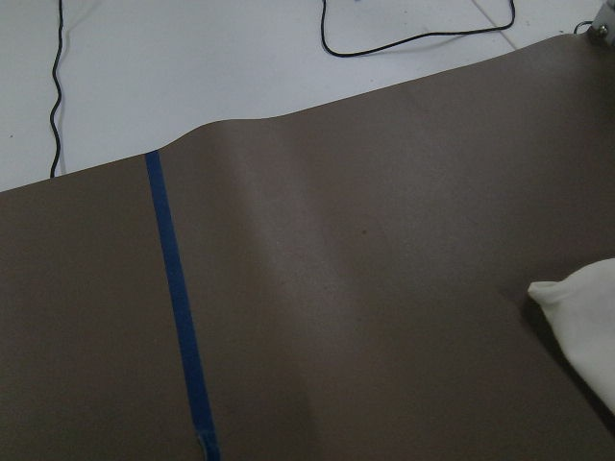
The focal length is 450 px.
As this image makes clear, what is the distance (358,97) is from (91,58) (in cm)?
38.3

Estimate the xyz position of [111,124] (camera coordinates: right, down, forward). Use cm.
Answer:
(-21.5, -12.0, 49.1)

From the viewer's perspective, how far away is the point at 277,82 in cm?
51.7

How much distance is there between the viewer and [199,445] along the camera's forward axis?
22.8 centimetres

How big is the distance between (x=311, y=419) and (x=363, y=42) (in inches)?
18.08

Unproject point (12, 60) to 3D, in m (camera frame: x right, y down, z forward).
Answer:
(-0.368, -0.215, 0.553)

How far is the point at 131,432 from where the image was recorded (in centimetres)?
23.3

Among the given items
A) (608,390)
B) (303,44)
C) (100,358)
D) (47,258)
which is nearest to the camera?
(608,390)

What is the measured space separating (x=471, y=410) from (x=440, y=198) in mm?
134

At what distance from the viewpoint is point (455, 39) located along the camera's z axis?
21.35 inches

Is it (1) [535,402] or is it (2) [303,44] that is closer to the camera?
(1) [535,402]

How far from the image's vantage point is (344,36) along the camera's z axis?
1.817 ft

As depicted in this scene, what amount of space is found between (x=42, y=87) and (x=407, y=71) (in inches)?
16.91

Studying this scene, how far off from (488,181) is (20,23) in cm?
63.1

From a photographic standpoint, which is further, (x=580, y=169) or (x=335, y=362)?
(x=580, y=169)

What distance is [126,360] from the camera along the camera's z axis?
0.829 feet

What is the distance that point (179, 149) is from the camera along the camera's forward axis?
331 mm

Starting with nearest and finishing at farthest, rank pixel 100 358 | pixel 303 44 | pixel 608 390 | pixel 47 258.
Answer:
1. pixel 608 390
2. pixel 100 358
3. pixel 47 258
4. pixel 303 44

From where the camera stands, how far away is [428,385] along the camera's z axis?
0.781 feet

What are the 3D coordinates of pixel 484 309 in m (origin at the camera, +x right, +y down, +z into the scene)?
(0.102, 0.044, 0.258)

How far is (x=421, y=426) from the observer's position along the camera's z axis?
228 mm

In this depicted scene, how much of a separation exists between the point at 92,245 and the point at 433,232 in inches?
8.72

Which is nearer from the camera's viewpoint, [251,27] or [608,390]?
[608,390]
